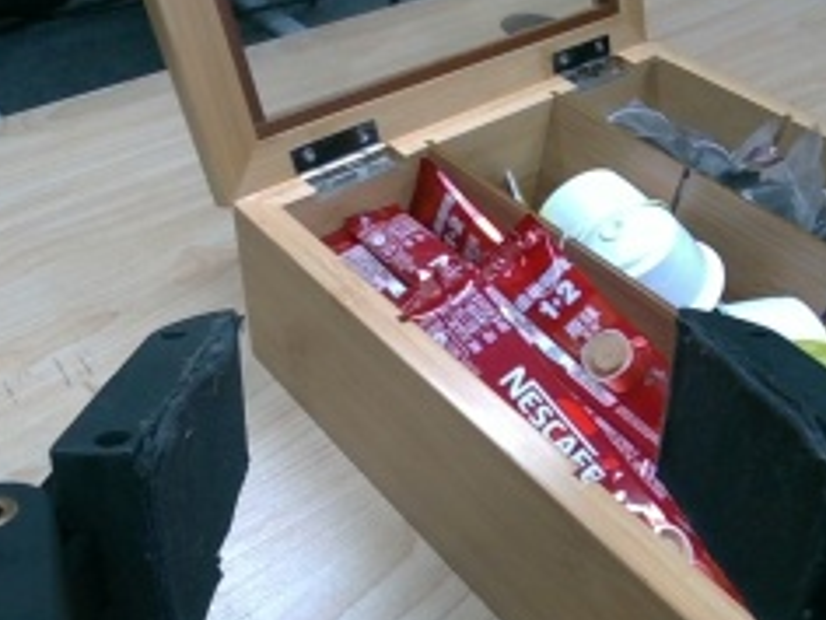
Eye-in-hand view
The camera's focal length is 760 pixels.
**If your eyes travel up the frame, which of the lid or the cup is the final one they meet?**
the lid

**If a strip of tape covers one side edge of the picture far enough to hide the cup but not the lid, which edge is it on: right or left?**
right

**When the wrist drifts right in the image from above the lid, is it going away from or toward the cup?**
toward

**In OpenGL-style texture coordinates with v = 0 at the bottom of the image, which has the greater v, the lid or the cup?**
the lid

